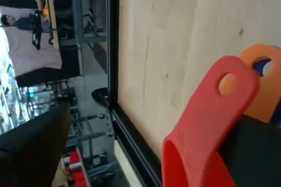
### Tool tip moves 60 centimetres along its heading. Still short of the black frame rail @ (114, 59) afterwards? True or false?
False.

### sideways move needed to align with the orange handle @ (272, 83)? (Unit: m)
0.064 metres right.

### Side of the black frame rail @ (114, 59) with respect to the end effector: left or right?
Left.

